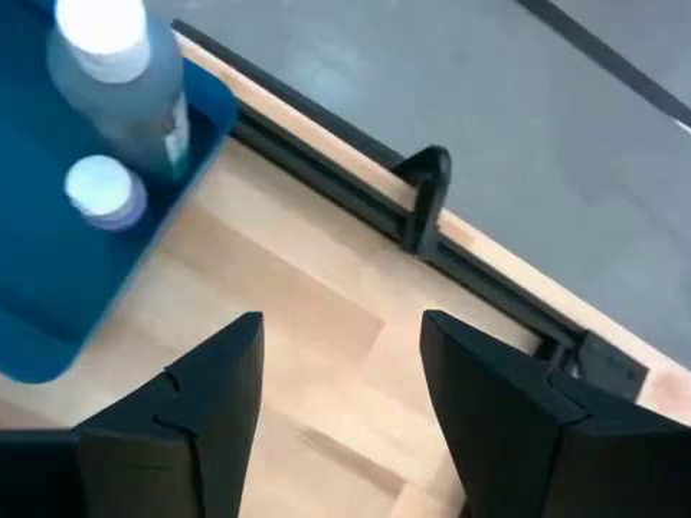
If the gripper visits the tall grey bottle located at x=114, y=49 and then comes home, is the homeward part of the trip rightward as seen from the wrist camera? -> yes
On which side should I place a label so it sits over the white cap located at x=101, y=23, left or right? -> left
